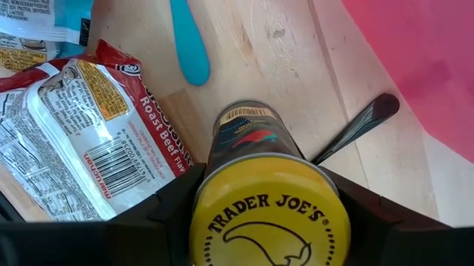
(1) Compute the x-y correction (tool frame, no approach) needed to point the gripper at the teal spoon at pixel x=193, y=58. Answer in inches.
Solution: left: 1.5, up: 1.9
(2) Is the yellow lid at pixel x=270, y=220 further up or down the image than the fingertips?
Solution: down
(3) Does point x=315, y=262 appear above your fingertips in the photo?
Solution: no
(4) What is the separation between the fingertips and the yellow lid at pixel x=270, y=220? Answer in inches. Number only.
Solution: 1.7
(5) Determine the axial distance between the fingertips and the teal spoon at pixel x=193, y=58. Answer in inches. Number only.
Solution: 2.6
